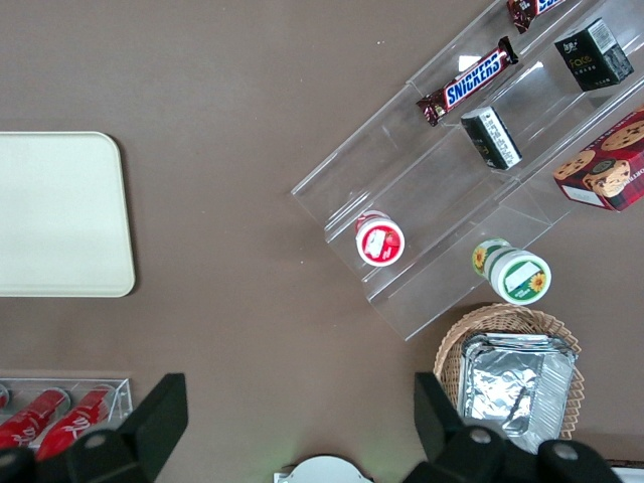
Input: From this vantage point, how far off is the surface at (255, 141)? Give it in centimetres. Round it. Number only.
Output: 57
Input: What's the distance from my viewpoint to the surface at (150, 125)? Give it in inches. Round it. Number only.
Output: 23
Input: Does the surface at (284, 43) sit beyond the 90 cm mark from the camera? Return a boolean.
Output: False
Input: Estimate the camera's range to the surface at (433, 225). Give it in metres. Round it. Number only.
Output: 0.60
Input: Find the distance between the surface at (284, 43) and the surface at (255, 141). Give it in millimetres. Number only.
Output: 135
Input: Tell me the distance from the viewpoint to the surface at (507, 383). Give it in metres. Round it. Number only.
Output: 0.58
